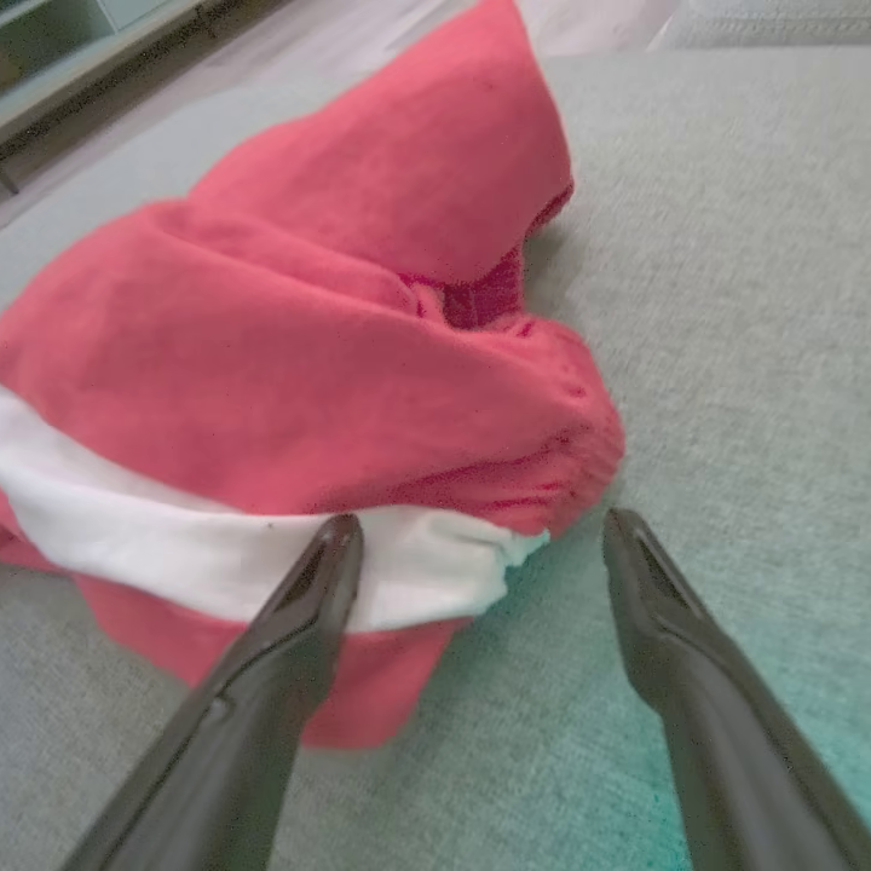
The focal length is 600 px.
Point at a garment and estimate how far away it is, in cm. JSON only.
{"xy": [271, 364], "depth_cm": 10.0}
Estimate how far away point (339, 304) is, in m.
0.098
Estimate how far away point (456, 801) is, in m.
0.114
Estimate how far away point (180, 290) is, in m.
0.097
